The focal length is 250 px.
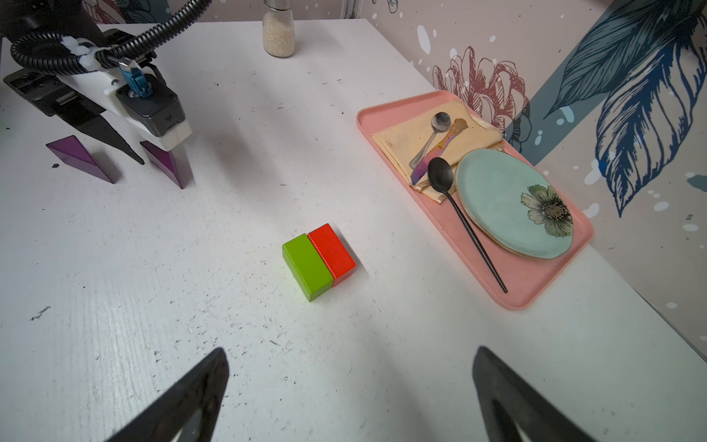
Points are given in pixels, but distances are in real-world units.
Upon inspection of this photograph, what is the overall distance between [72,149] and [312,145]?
11.04 inches

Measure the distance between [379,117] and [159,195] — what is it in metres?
0.36

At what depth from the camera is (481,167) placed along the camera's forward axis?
42.7cm

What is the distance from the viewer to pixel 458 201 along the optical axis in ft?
1.30

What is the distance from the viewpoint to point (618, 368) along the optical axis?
31.0 cm

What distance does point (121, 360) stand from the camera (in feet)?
0.71

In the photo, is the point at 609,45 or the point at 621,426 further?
the point at 609,45

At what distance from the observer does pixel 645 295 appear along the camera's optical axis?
39.8cm

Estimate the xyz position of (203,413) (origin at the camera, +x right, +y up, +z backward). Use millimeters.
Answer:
(-49, -60, -82)

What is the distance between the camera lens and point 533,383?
11.01 inches

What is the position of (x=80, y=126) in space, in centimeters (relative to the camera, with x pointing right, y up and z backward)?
(-24.5, 7.7, -22.3)

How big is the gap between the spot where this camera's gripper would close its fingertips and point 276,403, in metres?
0.18

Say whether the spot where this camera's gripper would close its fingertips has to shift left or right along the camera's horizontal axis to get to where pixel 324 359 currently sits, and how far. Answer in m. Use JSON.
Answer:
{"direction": "left", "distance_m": 0.028}

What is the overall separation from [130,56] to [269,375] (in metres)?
0.27

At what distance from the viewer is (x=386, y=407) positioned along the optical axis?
24.0 centimetres

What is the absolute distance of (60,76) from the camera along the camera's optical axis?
20.1 cm

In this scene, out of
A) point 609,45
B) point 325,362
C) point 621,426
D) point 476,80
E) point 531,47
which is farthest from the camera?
point 476,80

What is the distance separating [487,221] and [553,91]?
0.25 metres

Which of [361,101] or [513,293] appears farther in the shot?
[361,101]

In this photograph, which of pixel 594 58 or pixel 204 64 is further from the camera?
pixel 204 64

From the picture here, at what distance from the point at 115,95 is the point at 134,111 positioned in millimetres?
17

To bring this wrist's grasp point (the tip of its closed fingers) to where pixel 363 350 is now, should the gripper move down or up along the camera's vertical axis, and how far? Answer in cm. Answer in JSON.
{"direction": "down", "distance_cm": 8.0}

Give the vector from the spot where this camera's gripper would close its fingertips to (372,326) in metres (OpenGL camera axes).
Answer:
(0.022, -0.061, -0.180)

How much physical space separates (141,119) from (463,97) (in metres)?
0.57

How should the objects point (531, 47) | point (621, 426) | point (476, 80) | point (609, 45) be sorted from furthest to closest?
point (476, 80)
point (531, 47)
point (609, 45)
point (621, 426)

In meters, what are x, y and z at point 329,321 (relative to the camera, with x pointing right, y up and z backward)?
(-0.025, -0.104, -0.269)

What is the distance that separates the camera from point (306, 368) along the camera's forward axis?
24.3 centimetres
